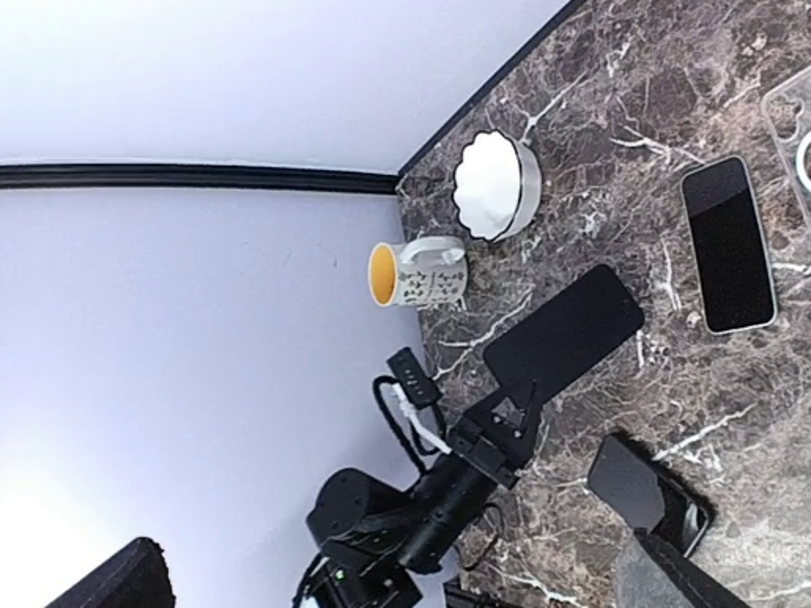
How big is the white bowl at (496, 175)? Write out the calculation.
True size ≈ 13.4 cm
Edges: (497, 131), (497, 240)
Size in pixels = 240 - 131 = 109 px
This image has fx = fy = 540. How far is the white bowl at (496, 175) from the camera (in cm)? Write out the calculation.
Distance from the camera = focal length · true size / size in pixels = 540 · 13.4 / 109 = 66.4 cm
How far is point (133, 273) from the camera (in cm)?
76.2
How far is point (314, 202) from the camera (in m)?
0.940
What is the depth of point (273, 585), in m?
0.718
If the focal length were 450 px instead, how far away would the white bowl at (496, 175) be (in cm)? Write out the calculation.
Distance from the camera = focal length · true size / size in pixels = 450 · 13.4 / 109 = 55.3 cm
